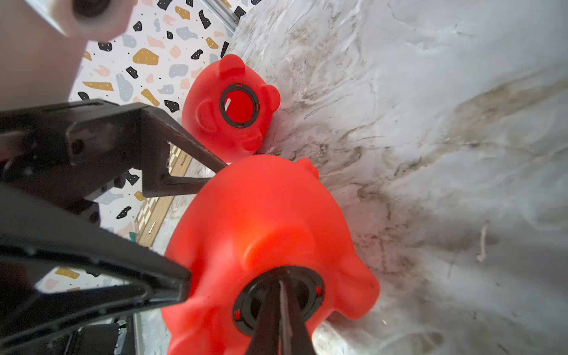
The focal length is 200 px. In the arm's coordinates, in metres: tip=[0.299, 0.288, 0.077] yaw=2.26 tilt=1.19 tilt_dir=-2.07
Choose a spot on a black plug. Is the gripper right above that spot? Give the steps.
Black plug: pixel (311, 295)
Spot straight below the gripper: (281, 289)
Gap right in the image ≈ 0.012 m
Gap up in the image ≈ -0.002 m
Image right, in the arm's axes = (cos(yaw), sin(yaw)) = (cos(2.26), sin(2.26)) = (-0.636, 0.772)
Image up, in the arm's axes = (-sin(yaw), cos(yaw)) = (-0.772, -0.636)
Move = gap right × image right + gap up × image up = 0.012 × (-0.636, 0.772) + (-0.002) × (-0.772, -0.636) = (-0.006, 0.011) m
Target = tip + move = (0.299, 0.288) + (-0.006, 0.011) = (0.293, 0.299) m
Length of the move = √((-0.006)² + 0.011²) = 0.013 m
Lined up (within 0.02 m)? 0.013 < 0.02, so yes
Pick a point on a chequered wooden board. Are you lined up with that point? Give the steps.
Chequered wooden board: pixel (159, 212)
Spot straight below the gripper: (281, 289)
Gap right in the image ≈ -0.404 m
Gap up in the image ≈ 0.166 m
Image right, in the arm's axes = (cos(yaw), sin(yaw)) = (cos(2.26), sin(2.26)) = (-0.636, 0.772)
Image up, in the arm's axes = (-sin(yaw), cos(yaw)) = (-0.772, -0.636)
Move = gap right × image right + gap up × image up = -0.404 × (-0.636, 0.772) + 0.166 × (-0.772, -0.636) = (0.129, -0.417) m
Target = tip + move = (0.299, 0.288) + (0.129, -0.417) = (0.428, -0.129) m
Length of the move = √(0.129² + (-0.417)²) = 0.436 m
Lined up (within 0.02 m)? 0.436 ≥ 0.02, so no
